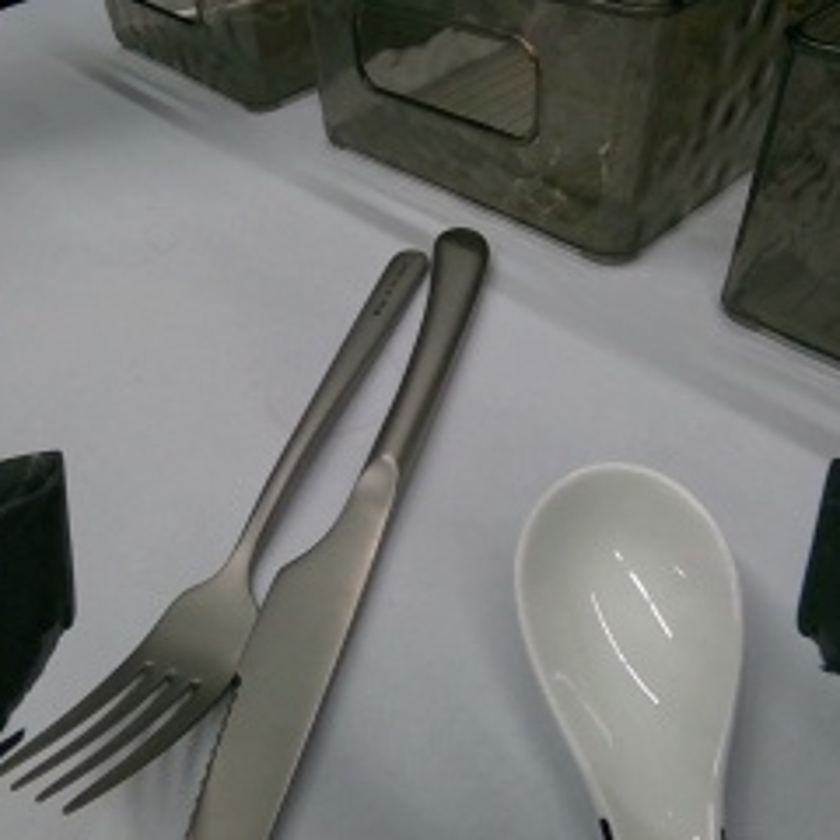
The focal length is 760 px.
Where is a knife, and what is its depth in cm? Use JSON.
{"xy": [288, 666], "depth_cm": 15.7}
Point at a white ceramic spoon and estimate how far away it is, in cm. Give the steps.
Location: (628, 575)
Edge pixels: (530, 652), (740, 652)
Size in pixels = 740 - 530 = 210 px
True size ≈ 3.7 cm
Distance = focal length · true size / size in pixels = 760 · 3.7 / 210 = 13.4 cm
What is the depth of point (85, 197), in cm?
31.4
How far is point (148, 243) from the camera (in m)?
0.282
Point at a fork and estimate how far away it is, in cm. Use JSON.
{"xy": [159, 691], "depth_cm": 15.5}
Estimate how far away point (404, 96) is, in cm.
26.8
